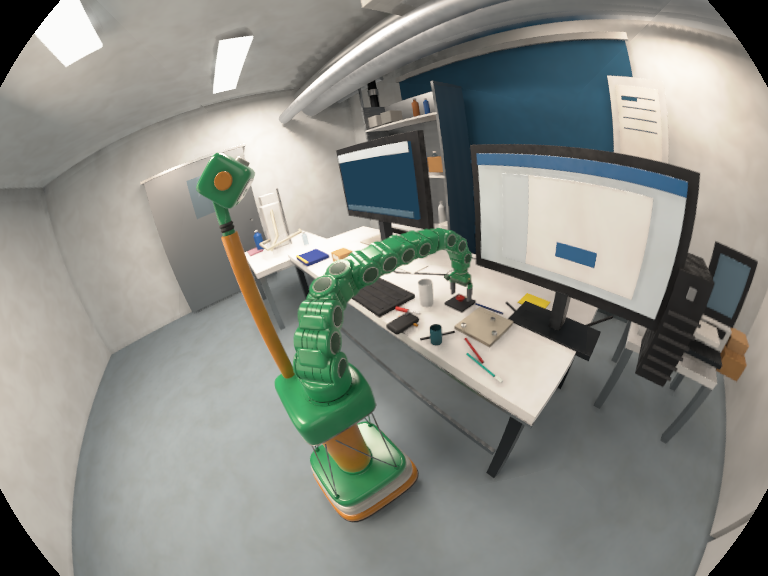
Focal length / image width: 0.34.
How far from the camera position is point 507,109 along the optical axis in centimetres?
193.0

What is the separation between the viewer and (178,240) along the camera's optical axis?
2950mm

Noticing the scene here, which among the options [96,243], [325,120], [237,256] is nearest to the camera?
[237,256]

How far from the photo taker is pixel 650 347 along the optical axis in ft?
1.972

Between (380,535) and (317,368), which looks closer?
(317,368)

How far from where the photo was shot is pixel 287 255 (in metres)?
2.632

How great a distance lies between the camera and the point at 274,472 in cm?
127.3

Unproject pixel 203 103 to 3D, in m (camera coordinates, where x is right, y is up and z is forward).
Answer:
(-2.606, 2.664, 2.453)

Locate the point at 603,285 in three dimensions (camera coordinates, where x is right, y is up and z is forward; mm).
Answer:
(805, 9, 720)

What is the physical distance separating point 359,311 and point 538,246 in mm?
1010

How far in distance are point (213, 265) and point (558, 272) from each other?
4174mm

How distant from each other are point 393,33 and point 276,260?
7.628 ft

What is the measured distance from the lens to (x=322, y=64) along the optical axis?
255.2 centimetres

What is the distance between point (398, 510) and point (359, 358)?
4.288 ft

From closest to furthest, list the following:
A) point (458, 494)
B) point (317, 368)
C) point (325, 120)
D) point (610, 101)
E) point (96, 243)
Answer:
1. point (317, 368)
2. point (458, 494)
3. point (610, 101)
4. point (96, 243)
5. point (325, 120)

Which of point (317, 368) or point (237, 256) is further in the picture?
point (317, 368)

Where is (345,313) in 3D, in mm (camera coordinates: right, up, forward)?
(-420, -278, 2819)

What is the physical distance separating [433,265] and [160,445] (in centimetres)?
273.9

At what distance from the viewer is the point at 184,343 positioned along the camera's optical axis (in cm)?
268.9

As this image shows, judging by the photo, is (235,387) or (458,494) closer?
(458,494)

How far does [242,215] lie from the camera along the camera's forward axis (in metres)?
3.465

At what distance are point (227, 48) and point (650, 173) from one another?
2921 millimetres

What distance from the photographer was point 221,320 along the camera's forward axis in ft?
10.115
